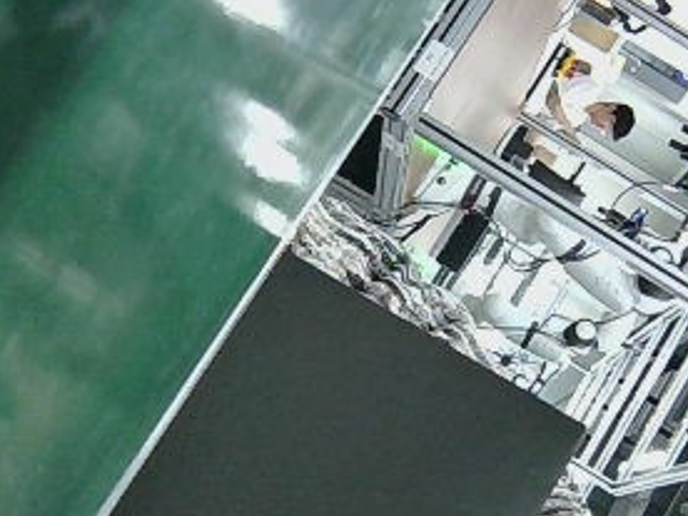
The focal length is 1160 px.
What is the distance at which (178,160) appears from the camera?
0.679 ft

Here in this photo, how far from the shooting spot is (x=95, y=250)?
0.197 metres

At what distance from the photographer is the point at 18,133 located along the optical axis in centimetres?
15.6

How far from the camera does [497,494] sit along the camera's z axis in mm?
625

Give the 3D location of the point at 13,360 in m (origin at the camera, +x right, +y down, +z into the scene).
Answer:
(-0.053, 0.017, 0.190)

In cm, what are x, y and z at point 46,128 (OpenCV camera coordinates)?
(-3.9, -1.7, 16.0)

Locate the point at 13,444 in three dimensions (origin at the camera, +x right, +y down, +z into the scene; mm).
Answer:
(-58, 33, 207)

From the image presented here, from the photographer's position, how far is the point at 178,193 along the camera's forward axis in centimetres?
21.6

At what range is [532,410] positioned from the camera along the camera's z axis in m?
0.635

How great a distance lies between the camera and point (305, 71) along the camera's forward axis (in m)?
0.245

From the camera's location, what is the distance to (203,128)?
21.0cm

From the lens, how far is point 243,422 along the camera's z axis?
2.124ft
